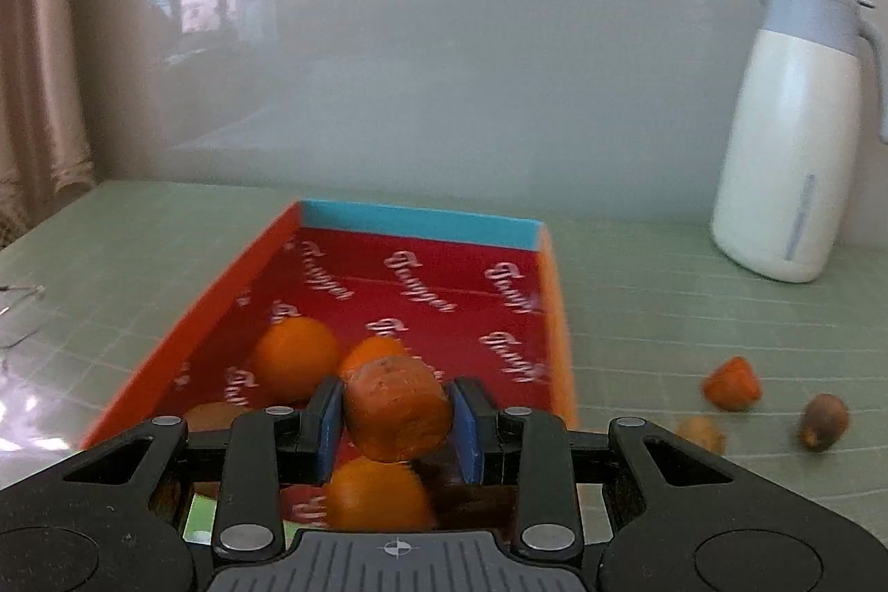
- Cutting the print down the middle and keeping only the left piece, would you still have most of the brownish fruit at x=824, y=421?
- no
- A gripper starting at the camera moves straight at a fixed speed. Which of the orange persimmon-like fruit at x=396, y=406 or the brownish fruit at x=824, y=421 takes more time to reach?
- the brownish fruit
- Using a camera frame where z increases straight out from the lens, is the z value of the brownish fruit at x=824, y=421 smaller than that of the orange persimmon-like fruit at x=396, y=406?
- no
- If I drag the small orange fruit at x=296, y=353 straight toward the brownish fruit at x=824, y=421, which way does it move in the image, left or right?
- right
